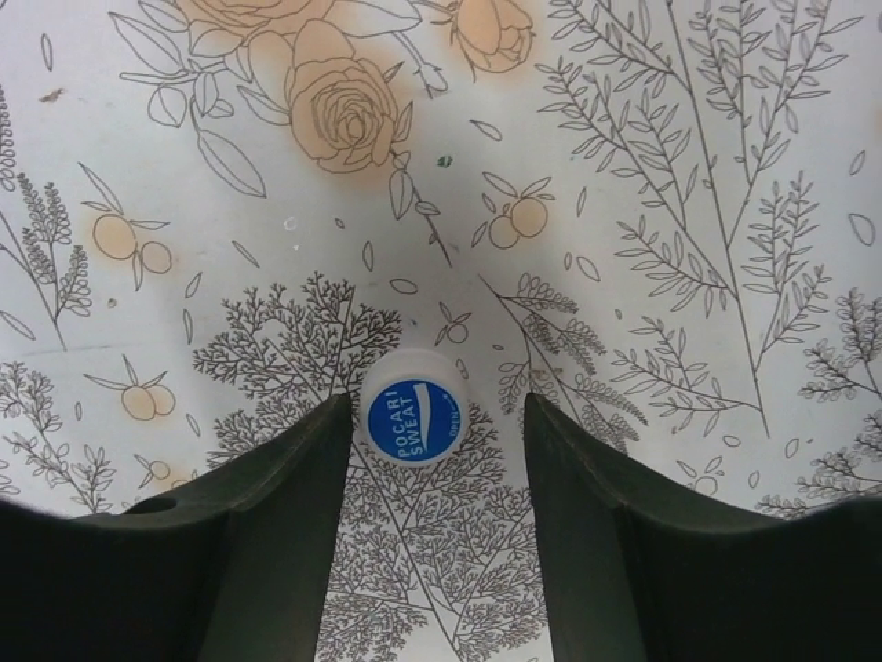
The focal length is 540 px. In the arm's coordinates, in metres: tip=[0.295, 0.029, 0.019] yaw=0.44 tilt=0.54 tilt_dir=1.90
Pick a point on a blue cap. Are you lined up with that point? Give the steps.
Blue cap: pixel (414, 421)
Going straight down, the gripper lands at: (436, 406)
Error right in the image ~ -0.006 m
Error up in the image ~ -0.001 m
Image right, in the arm's axes = (cos(yaw), sin(yaw)) = (cos(0.44), sin(0.44)) = (0.905, 0.426)
Image up, in the arm's axes = (-sin(yaw), cos(yaw)) = (-0.426, 0.905)
Move = error right * image right + error up * image up = -0.006 * (0.905, 0.426) + (-0.001) * (-0.426, 0.905) = (-0.005, -0.003) m
New position = tip + move = (0.295, 0.029) + (-0.005, -0.003) = (0.290, 0.026) m
Length of the move = sqrt((-0.005)**2 + (-0.003)**2) = 0.006 m
Lined up (within 0.02 m)? 0.006 < 0.02, so yes
